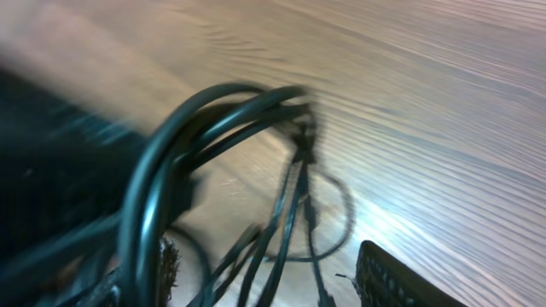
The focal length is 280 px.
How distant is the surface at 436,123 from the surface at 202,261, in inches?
They're about 14.0 inches apart.
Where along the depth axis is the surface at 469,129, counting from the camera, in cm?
It's 34.2 centimeters away.
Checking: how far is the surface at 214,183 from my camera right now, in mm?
Maybe 404 millimeters.
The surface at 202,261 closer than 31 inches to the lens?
yes
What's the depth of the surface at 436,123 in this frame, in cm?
About 35.4 centimeters.
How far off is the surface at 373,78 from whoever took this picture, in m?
I'd say 0.395 meters.
